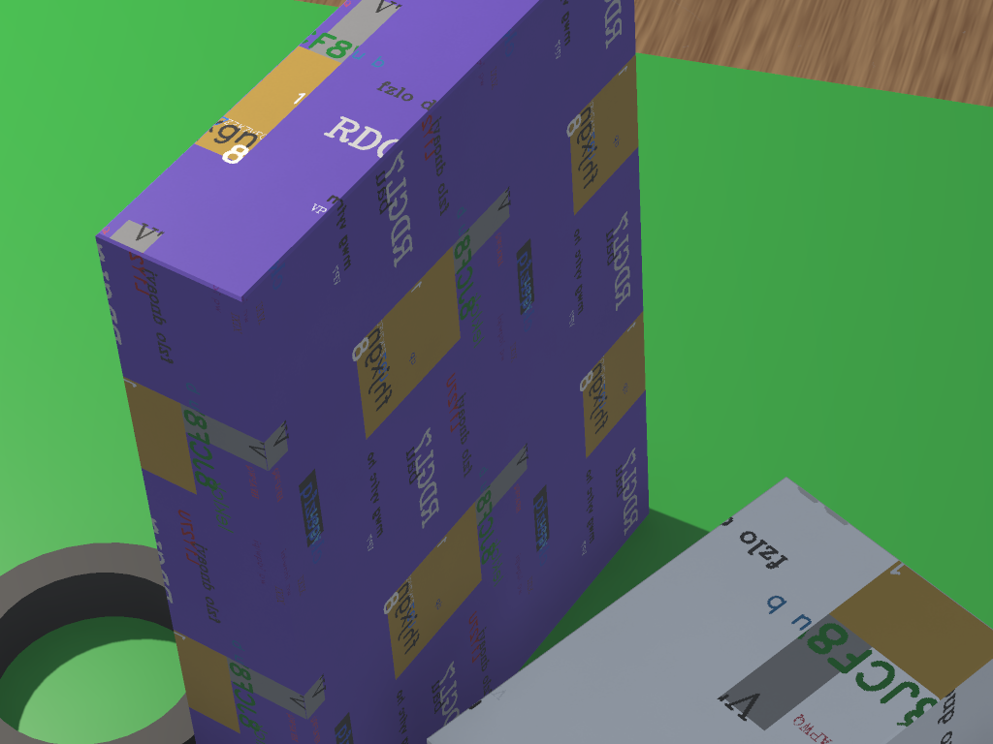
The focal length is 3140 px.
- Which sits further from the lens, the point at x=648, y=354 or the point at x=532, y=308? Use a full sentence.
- Comparing the point at x=532, y=308 with the point at x=648, y=354, the object at greater depth is the point at x=648, y=354.
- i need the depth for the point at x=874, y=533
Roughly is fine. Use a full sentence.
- The distance from the camera to the point at x=874, y=533 is 113 centimetres.
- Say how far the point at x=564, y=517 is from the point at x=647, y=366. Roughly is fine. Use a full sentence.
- The point at x=647, y=366 lies at a distance from the point at x=564, y=517 of about 13 centimetres.
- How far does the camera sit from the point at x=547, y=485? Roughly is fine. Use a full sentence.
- The camera is separated from the point at x=547, y=485 by 105 centimetres.
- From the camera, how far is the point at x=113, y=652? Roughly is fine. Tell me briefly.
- The point at x=113, y=652 sits 111 centimetres from the camera.
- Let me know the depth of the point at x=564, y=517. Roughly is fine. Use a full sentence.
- The range from the camera to the point at x=564, y=517 is 107 centimetres.
